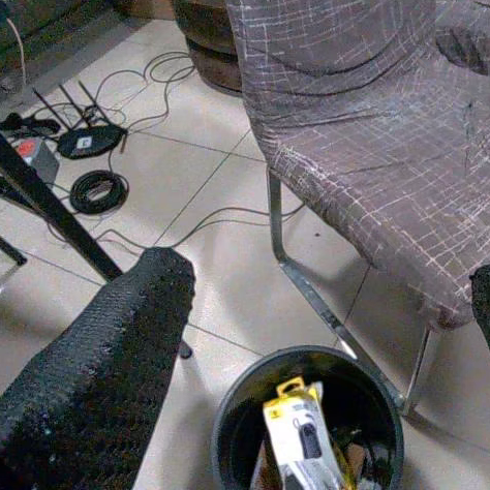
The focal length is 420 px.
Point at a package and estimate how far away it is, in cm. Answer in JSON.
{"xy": [297, 436], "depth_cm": 63.2}
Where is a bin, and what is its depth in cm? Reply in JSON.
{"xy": [231, 420], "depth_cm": 58.8}
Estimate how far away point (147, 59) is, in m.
1.648
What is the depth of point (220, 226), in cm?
107.8
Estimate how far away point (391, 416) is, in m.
0.539
